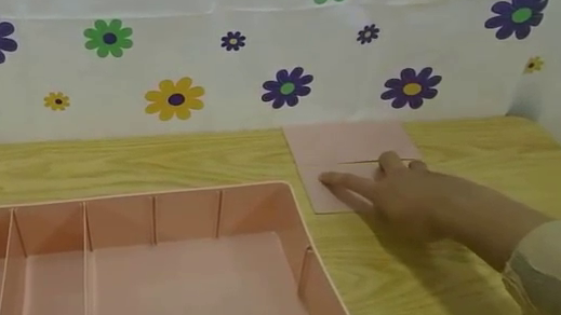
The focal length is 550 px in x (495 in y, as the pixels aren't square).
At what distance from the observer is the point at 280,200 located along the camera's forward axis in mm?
533

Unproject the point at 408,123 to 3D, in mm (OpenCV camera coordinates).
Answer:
(152, -49, 714)

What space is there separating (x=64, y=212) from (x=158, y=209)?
8.3 centimetres

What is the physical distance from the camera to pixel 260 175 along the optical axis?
630 mm

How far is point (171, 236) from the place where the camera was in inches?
20.96

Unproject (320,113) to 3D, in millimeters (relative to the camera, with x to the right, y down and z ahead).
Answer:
(48, -61, 691)

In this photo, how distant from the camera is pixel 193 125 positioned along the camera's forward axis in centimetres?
65.2

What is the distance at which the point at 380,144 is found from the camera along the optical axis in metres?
0.701

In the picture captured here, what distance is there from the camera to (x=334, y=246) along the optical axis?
56.8 centimetres

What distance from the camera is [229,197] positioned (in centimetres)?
51.1

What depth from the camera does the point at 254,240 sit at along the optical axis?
550mm

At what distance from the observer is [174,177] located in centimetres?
60.5

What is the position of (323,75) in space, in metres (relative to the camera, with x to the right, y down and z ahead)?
(0.049, -0.107, 0.656)
